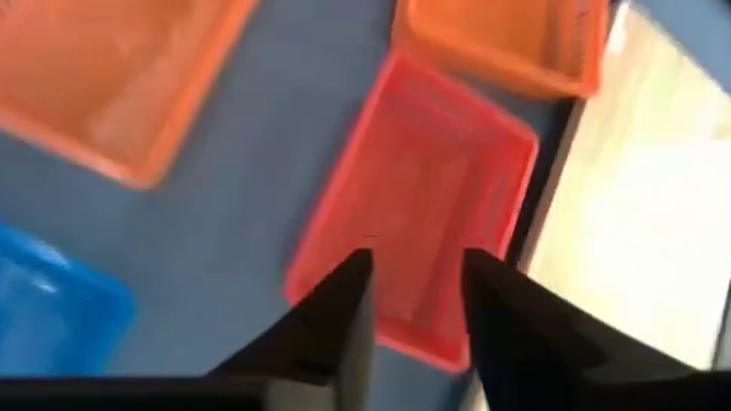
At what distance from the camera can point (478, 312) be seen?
0.09 metres

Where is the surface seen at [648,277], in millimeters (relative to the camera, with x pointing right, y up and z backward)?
(211, -53, -357)

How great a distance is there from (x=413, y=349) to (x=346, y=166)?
0.361ft

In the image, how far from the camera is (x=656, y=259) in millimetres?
362

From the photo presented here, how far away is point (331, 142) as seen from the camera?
30.6 centimetres

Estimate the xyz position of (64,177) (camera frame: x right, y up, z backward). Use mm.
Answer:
(-150, 14, -249)

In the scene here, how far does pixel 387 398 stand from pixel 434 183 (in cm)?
14.1

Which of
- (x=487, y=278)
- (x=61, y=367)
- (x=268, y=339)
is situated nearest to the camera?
(x=268, y=339)

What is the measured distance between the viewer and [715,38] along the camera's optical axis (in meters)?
0.47

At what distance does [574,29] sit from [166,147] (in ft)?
0.93

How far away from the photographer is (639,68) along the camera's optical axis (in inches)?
14.39

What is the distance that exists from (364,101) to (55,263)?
0.622ft

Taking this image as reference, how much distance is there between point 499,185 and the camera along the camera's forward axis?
305 mm

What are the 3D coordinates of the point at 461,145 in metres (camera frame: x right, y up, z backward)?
(0.065, 0.040, -0.330)

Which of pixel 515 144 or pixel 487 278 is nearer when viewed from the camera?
pixel 487 278

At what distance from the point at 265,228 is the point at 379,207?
7.2 cm

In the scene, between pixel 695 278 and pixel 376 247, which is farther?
pixel 695 278

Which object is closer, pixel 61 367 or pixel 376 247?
pixel 61 367

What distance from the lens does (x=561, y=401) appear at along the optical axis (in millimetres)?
63

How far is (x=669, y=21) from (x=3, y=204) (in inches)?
20.77

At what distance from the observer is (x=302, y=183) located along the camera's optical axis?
0.977 feet

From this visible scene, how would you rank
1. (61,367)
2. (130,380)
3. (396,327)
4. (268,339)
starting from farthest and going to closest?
(396,327) > (61,367) > (268,339) > (130,380)

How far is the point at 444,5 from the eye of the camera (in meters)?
0.34
